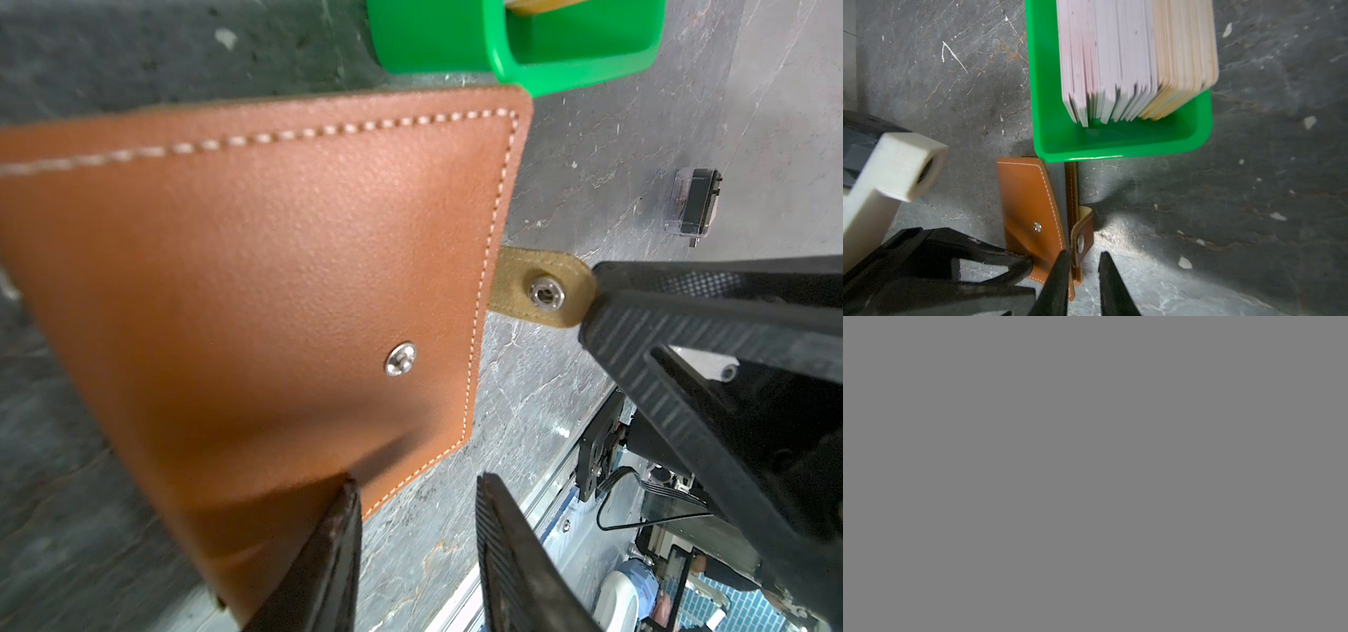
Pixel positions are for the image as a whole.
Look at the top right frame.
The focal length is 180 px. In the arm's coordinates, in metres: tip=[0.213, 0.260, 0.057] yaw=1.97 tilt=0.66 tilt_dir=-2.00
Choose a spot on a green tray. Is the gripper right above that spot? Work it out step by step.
Green tray: at (1116, 153)
Going straight down, the gripper lands at: (1110, 228)
Offset right in the picture ≈ 0.017 m
Offset up in the picture ≈ 0.053 m
Picture right, in the arm's axes = (cos(yaw), sin(yaw)) = (cos(1.97), sin(1.97)) = (-0.389, 0.921)
Picture up, in the arm's axes = (-sin(yaw), cos(yaw)) = (-0.921, -0.389)
Move = offset right · picture right + offset up · picture up = 0.017 · (-0.389, 0.921) + 0.053 · (-0.921, -0.389) = (-0.055, -0.005) m
Goal = tip + move = (0.213, 0.260) + (-0.055, -0.005) = (0.158, 0.255) m
Distance to move = √((-0.055)² + (-0.005)²) = 0.055 m
Lined up (within 0.02 m)? 0.055 ≥ 0.02, so no
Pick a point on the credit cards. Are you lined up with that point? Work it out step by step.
Credit cards: at (1138, 54)
Going straight down, the gripper lands at: (1110, 228)
Offset right in the picture ≈ 0.031 m
Offset up in the picture ≈ 0.091 m
Picture right, in the arm's axes = (cos(yaw), sin(yaw)) = (cos(1.97), sin(1.97)) = (-0.389, 0.921)
Picture up, in the arm's axes = (-sin(yaw), cos(yaw)) = (-0.921, -0.389)
Move = offset right · picture right + offset up · picture up = 0.031 · (-0.389, 0.921) + 0.091 · (-0.921, -0.389) = (-0.096, -0.007) m
Goal = tip + move = (0.213, 0.260) + (-0.096, -0.007) = (0.117, 0.253) m
Distance to move = √((-0.096)² + (-0.007)²) = 0.096 m
Lined up (within 0.02 m)? 0.096 ≥ 0.02, so no
